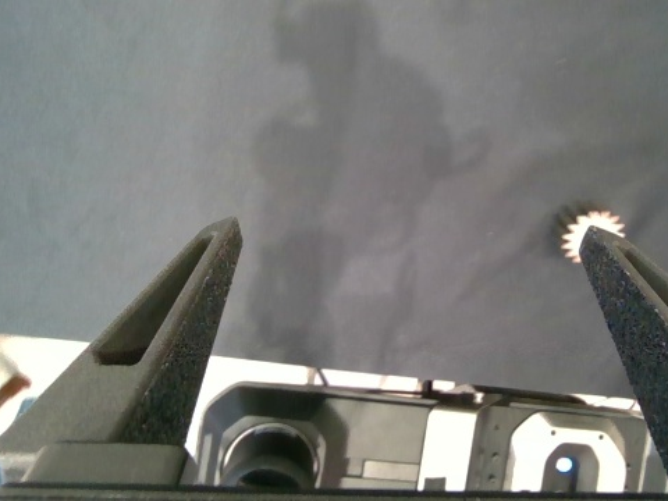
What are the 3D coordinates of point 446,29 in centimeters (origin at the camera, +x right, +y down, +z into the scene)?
(6.9, -13.6, 27.2)

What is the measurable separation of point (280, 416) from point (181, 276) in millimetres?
385

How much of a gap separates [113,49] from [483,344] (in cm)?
34.7

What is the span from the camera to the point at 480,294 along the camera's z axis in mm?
359

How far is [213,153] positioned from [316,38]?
4.01 inches

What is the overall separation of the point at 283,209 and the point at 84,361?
0.839ft

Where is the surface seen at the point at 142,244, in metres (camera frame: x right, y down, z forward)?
(-0.140, -0.005, 0.346)

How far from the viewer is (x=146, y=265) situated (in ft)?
1.16

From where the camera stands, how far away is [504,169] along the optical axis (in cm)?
31.1

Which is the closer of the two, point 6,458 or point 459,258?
point 6,458

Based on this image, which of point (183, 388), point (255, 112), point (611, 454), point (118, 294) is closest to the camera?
point (183, 388)

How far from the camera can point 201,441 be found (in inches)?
18.10

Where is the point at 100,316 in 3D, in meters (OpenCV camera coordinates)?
(-0.185, 0.053, 0.377)

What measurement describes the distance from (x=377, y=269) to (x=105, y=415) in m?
0.29

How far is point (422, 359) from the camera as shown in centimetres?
39.2

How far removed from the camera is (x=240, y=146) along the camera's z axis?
311mm

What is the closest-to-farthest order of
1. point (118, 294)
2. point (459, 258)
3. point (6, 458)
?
point (6, 458) < point (459, 258) < point (118, 294)

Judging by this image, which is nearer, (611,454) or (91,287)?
(91,287)

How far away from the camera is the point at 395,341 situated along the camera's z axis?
1.260 feet

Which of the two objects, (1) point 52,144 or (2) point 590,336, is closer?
(1) point 52,144

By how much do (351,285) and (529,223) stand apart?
5.72 inches

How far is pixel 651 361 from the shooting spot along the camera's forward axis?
0.09 meters

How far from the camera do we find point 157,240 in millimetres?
344
